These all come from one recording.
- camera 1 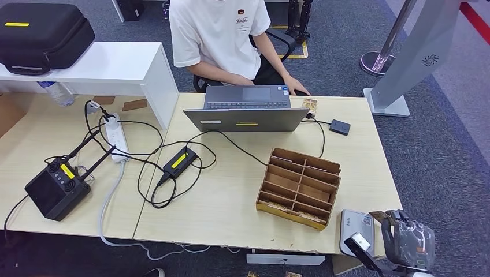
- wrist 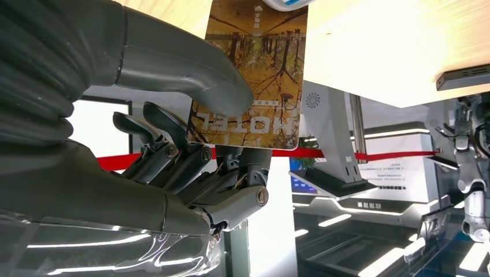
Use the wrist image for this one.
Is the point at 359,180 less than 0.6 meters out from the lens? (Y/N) N.
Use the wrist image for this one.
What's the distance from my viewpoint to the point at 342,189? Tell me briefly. The point at 342,189 has a depth from the camera of 1.28 meters.
